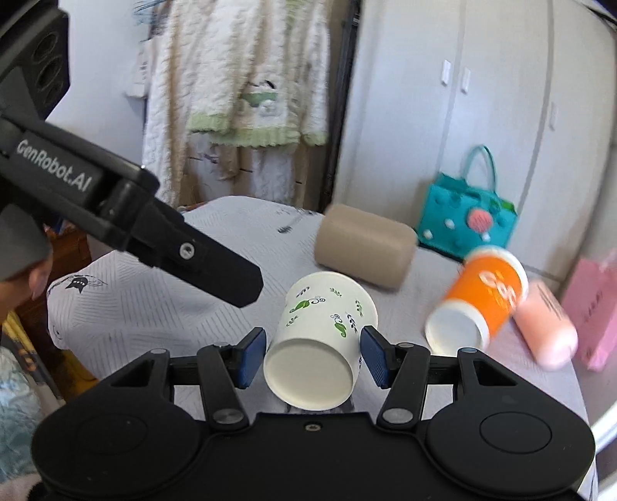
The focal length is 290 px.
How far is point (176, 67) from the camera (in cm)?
66.8
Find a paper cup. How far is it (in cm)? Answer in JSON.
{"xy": [313, 360], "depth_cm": 12.5}
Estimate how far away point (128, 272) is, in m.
0.27
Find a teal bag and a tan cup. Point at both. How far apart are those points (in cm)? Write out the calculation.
Teal bag: pixel (463, 218), depth ≈ 73.2 cm
Tan cup: pixel (365, 246), depth ≈ 29.1 cm
Offset across the image ≈ 39.8 cm
Depth offset = 73.2 − 29.1 = 44.1 cm
Total distance = √(offset across the image² + depth offset²) = √(39.8² + 44.1²) = 59.4 cm
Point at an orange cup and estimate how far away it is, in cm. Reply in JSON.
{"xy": [491, 286], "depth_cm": 23.2}
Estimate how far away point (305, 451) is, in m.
0.05
